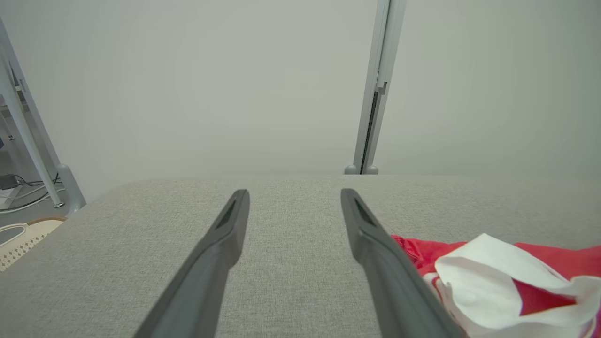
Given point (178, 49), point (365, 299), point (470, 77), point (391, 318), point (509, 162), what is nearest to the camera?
point (391, 318)

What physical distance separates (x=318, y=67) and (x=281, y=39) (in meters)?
0.12

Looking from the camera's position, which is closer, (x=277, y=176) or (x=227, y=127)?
(x=277, y=176)

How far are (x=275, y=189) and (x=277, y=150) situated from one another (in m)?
0.38

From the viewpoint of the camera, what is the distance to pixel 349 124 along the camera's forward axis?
2.372 feet

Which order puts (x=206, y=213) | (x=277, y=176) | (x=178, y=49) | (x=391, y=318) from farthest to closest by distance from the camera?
1. (x=178, y=49)
2. (x=277, y=176)
3. (x=206, y=213)
4. (x=391, y=318)

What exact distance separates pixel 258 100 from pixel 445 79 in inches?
21.74

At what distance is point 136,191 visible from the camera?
381 mm

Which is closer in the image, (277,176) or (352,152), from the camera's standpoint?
(277,176)

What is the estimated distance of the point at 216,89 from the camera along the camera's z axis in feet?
2.13

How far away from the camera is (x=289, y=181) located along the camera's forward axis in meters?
0.41

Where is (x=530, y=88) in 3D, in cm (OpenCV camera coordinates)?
(71.1, -28.1, 68.8)

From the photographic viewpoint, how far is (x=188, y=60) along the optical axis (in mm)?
610

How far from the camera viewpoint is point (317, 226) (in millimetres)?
294

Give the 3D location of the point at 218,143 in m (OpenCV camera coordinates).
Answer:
(-0.267, -0.112, 0.722)

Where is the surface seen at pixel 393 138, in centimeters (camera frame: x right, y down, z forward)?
(29.4, -13.1, 74.9)

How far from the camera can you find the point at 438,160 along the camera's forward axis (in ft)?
2.60

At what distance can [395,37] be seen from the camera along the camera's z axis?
0.62 metres

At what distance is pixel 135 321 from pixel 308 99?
62.9cm

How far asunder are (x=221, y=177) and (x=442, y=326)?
413mm

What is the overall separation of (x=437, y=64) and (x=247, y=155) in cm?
63.0

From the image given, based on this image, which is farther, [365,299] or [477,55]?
[477,55]

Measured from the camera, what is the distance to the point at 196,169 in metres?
0.76
